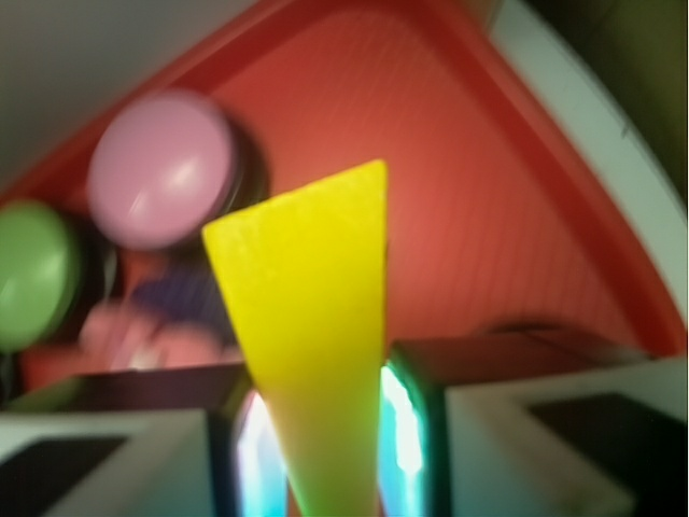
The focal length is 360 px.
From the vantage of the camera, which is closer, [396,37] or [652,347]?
[652,347]

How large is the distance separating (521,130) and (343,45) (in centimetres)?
9.8

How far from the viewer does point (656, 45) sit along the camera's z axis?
146mm

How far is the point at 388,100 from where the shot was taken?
174 millimetres

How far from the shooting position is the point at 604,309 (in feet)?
0.506

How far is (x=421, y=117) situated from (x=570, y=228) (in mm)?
87

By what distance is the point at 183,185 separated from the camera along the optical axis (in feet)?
0.485

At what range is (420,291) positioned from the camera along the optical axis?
165 mm

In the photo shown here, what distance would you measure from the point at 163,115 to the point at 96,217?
71 millimetres

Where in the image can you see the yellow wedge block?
[313, 357]

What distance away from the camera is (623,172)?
160 millimetres

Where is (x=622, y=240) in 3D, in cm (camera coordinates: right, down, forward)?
(12.7, -1.0, 14.4)

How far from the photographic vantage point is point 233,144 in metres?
0.149

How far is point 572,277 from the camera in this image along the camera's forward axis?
0.516 feet

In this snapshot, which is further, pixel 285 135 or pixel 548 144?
pixel 285 135

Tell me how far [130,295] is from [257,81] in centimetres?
12.5

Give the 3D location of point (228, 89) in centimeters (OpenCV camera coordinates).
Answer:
(-5.2, -9.2, 18.5)
